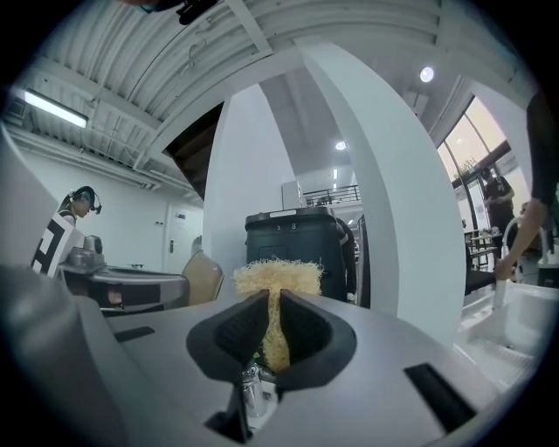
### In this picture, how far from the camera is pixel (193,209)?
341.2 cm

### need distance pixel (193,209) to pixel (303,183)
437.4 cm

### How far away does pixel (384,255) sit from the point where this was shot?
27.6 cm

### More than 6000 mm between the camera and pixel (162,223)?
No

